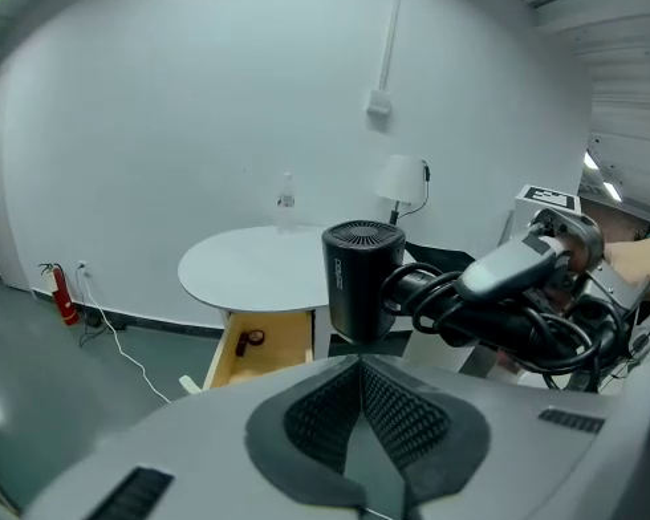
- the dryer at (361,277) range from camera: 146 mm
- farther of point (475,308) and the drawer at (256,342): the drawer at (256,342)
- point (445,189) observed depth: 854 mm
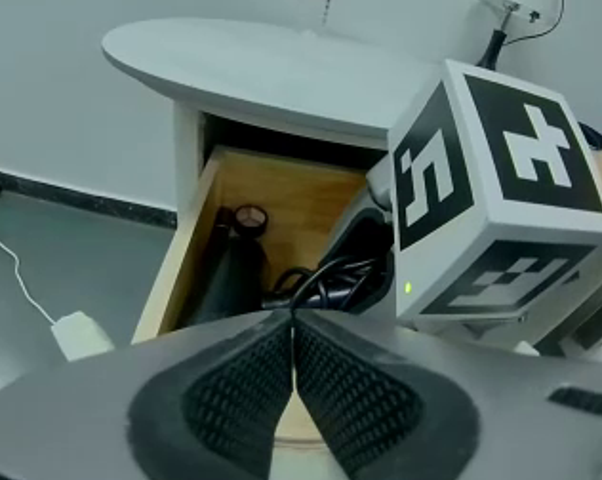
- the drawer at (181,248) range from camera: 227 mm
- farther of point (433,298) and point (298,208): point (298,208)
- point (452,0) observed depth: 505 mm
